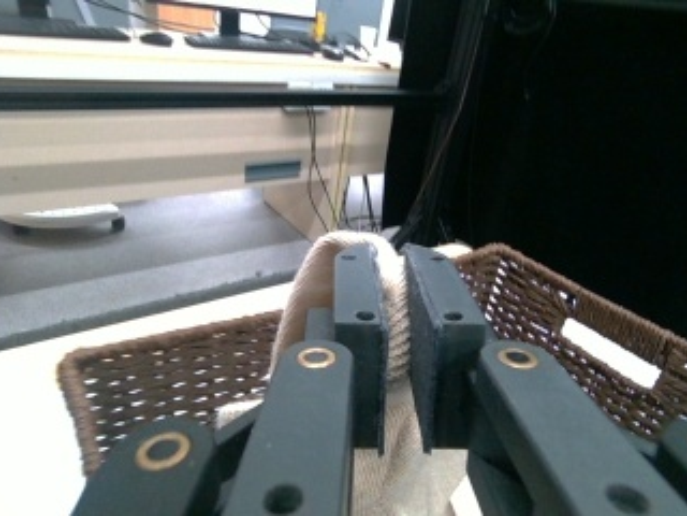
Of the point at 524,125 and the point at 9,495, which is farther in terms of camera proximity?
the point at 524,125

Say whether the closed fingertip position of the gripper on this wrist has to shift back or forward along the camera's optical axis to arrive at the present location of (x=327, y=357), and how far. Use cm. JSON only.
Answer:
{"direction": "back", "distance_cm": 4.2}

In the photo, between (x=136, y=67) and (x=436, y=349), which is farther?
(x=136, y=67)

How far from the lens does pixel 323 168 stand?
5.735ft

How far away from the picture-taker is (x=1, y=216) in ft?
4.083

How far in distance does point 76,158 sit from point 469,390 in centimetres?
145.4

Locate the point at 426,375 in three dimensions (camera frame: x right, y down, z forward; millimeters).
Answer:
(15, 21, 83)

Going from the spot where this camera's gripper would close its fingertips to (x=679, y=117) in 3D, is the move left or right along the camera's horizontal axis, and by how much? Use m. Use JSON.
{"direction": "right", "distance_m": 0.833}

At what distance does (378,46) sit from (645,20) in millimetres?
1086

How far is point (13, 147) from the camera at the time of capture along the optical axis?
46.63 inches

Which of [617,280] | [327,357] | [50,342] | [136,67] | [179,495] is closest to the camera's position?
[179,495]

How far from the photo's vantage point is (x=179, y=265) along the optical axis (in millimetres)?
1720

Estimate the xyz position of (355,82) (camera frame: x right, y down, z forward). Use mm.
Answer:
(41, -610, 1623)

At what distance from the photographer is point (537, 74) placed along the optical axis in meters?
1.473

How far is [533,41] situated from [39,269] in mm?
1800

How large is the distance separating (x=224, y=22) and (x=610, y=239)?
5.127 ft

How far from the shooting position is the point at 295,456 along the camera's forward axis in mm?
52

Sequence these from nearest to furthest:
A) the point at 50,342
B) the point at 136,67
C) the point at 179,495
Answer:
the point at 179,495, the point at 50,342, the point at 136,67

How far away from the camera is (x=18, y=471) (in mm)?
321

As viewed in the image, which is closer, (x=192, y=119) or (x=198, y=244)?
(x=192, y=119)

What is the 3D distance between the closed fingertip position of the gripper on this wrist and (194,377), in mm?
231

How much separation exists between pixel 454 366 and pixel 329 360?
0.022 m

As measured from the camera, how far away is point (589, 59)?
1.330m

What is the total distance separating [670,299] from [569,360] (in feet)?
3.519

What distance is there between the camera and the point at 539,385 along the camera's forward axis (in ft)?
0.210

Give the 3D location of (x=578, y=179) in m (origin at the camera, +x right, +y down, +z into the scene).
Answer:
(0.707, -0.236, 1.402)

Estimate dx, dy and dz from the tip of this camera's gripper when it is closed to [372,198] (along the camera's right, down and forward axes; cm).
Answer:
(11.7, -26.5, 193.1)
